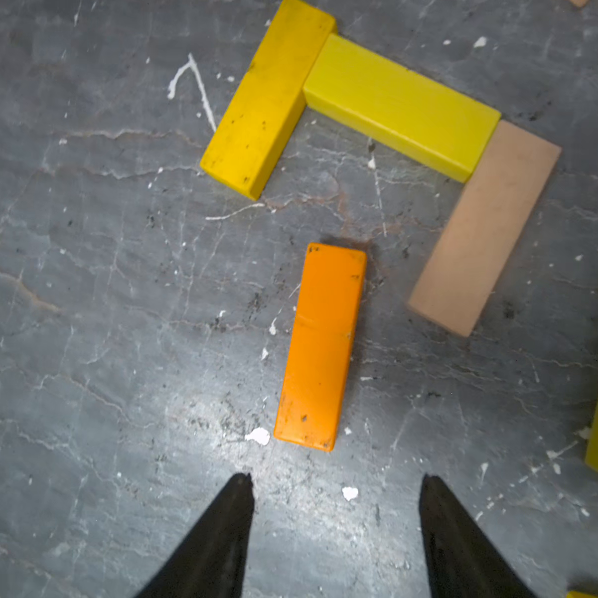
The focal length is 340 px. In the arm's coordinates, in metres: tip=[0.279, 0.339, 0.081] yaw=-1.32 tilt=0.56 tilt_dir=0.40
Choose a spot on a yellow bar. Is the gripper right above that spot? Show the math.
Yellow bar: at (264, 98)
Going straight down, the gripper lands at: (356, 424)
Offset right in the image ≈ -0.043 m
Offset up in the image ≈ 0.146 m
Image right, in the arm's axes = (cos(yaw), sin(yaw)) = (cos(-1.32), sin(-1.32)) = (0.248, -0.969)
Image up, in the arm's axes = (-sin(yaw), cos(yaw)) = (0.969, 0.248)
Move = offset right · image right + offset up · image up = -0.043 · (0.248, -0.969) + 0.146 · (0.969, 0.248) = (0.131, 0.078) m
Goal = tip + move = (0.279, 0.339) + (0.131, 0.078) = (0.410, 0.417) m
Distance to move = √(0.131² + 0.078²) = 0.152 m
Lined up (within 0.02 m)? 0.152 ≥ 0.02, so no
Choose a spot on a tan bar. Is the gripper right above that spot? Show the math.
Tan bar: at (483, 227)
Going straight down, the gripper lands at: (356, 424)
Offset right in the image ≈ 0.057 m
Offset up in the image ≈ 0.086 m
Image right, in the arm's axes = (cos(yaw), sin(yaw)) = (cos(-1.32), sin(-1.32)) = (0.248, -0.969)
Image up, in the arm's axes = (-sin(yaw), cos(yaw)) = (0.969, 0.248)
Move = offset right · image right + offset up · image up = 0.057 · (0.248, -0.969) + 0.086 · (0.969, 0.248) = (0.097, -0.034) m
Goal = tip + move = (0.279, 0.339) + (0.097, -0.034) = (0.376, 0.305) m
Distance to move = √(0.097² + (-0.034)²) = 0.103 m
Lined up (within 0.02 m)? 0.103 ≥ 0.02, so no
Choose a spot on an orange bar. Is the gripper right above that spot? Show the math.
Orange bar: at (318, 346)
Going straight down, the gripper lands at: (356, 424)
Offset right in the image ≈ -0.017 m
Offset up in the image ≈ 0.035 m
Image right, in the arm's axes = (cos(yaw), sin(yaw)) = (cos(-1.32), sin(-1.32)) = (0.248, -0.969)
Image up, in the arm's axes = (-sin(yaw), cos(yaw)) = (0.969, 0.248)
Move = offset right · image right + offset up · image up = -0.017 · (0.248, -0.969) + 0.035 · (0.969, 0.248) = (0.030, 0.025) m
Goal = tip + move = (0.279, 0.339) + (0.030, 0.025) = (0.309, 0.364) m
Distance to move = √(0.030² + 0.025²) = 0.039 m
Lined up (within 0.02 m)? 0.039 ≥ 0.02, so no
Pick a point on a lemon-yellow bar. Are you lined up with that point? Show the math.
Lemon-yellow bar: at (403, 106)
Going straight down, the gripper lands at: (356, 424)
Offset right in the image ≈ 0.023 m
Offset up in the image ≈ 0.139 m
Image right, in the arm's axes = (cos(yaw), sin(yaw)) = (cos(-1.32), sin(-1.32)) = (0.248, -0.969)
Image up, in the arm's axes = (-sin(yaw), cos(yaw)) = (0.969, 0.248)
Move = offset right · image right + offset up · image up = 0.023 · (0.248, -0.969) + 0.139 · (0.969, 0.248) = (0.140, 0.012) m
Goal = tip + move = (0.279, 0.339) + (0.140, 0.012) = (0.419, 0.351) m
Distance to move = √(0.140² + 0.012²) = 0.141 m
Lined up (within 0.02 m)? 0.141 ≥ 0.02, so no
